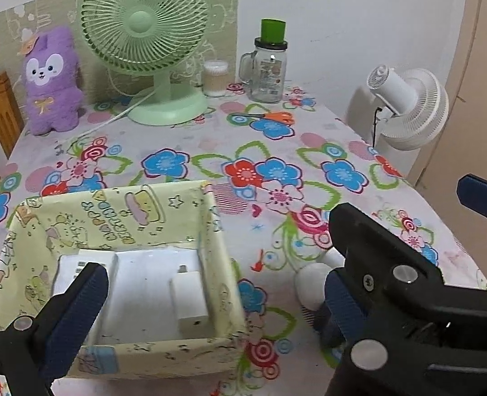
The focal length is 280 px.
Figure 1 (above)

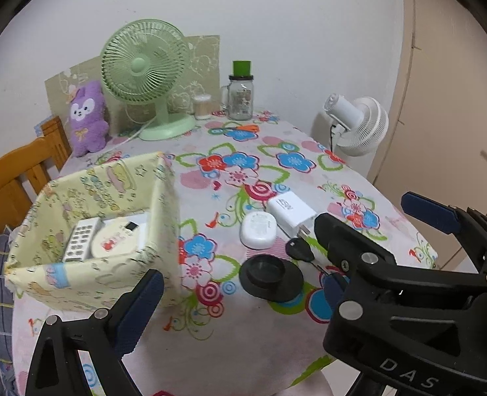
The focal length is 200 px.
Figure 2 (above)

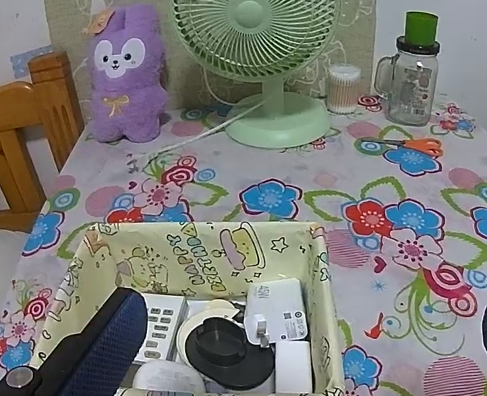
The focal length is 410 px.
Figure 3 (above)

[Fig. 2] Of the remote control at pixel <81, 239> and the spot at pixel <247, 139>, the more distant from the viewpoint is the spot at pixel <247, 139>.
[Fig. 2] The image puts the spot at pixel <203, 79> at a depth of 0.585 meters.
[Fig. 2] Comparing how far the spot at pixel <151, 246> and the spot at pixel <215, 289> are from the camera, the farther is the spot at pixel <215, 289>.
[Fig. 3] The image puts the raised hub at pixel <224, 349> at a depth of 0.292 meters.
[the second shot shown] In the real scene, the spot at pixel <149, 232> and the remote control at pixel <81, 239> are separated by 0.167 meters, point to point.
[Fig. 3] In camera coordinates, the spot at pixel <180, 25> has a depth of 0.492 meters.
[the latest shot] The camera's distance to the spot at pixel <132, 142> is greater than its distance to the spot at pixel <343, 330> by 0.308 meters.
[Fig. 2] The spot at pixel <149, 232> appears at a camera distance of 0.135 meters.
